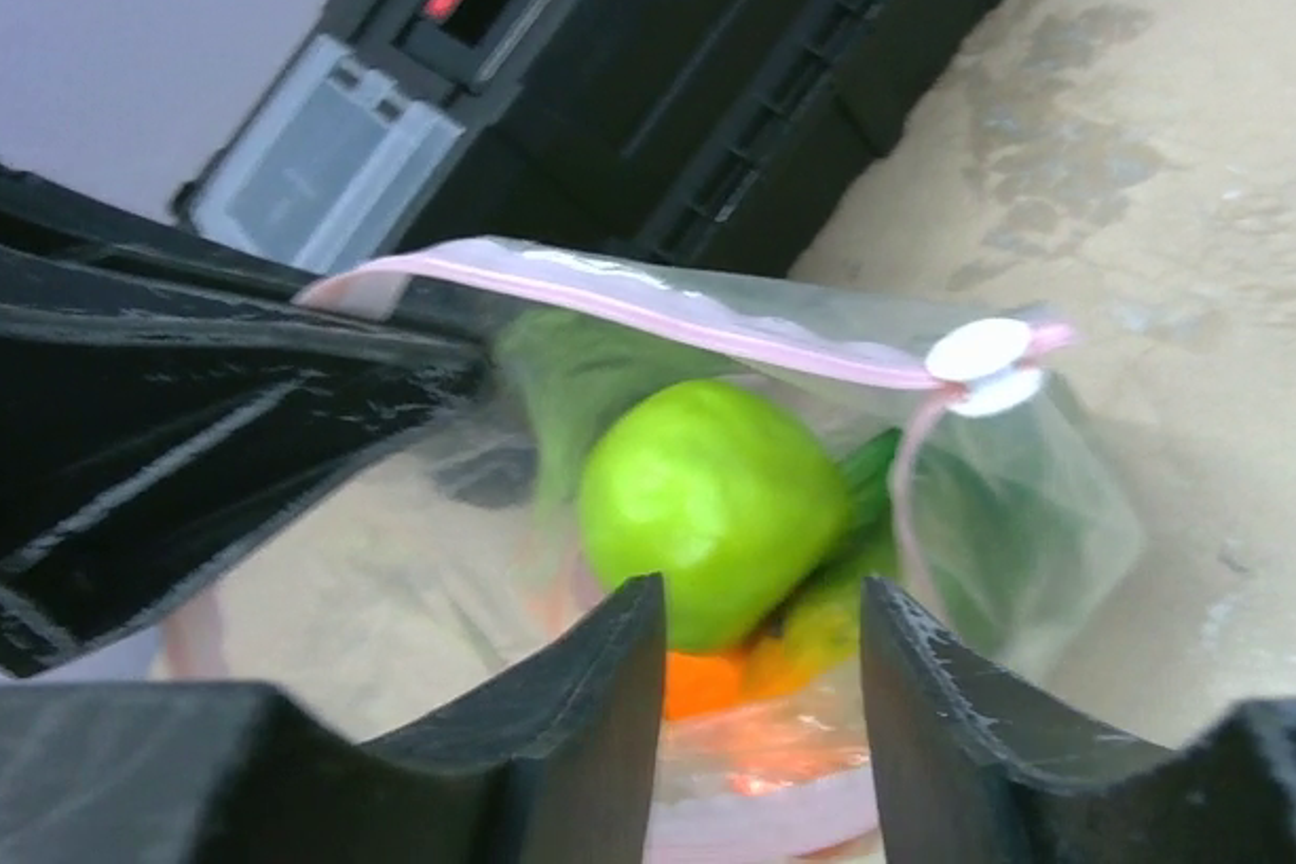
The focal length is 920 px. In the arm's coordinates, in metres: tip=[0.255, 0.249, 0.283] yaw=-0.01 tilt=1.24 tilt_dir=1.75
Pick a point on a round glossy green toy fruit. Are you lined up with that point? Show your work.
Round glossy green toy fruit: at (711, 489)
Going straight down, the gripper lands at: (1095, 721)
Offset right in the picture ≈ -0.054 m
Offset up in the picture ≈ 0.047 m
Picture right, in the arm's axes = (cos(yaw), sin(yaw)) = (cos(-0.01), sin(-0.01)) = (1.000, -0.010)
Picture up, in the arm's axes = (-sin(yaw), cos(yaw)) = (0.010, 1.000)
Move = offset right * picture right + offset up * picture up = -0.054 * (1.000, -0.010) + 0.047 * (0.010, 1.000) = (-0.054, 0.048) m
New position = tip + move = (0.255, 0.249) + (-0.054, 0.048) = (0.201, 0.297) m
Distance to move = sqrt((-0.054)^2 + 0.048^2) = 0.072 m
Lined up (within 0.02 m)? 0.072 >= 0.02, so no
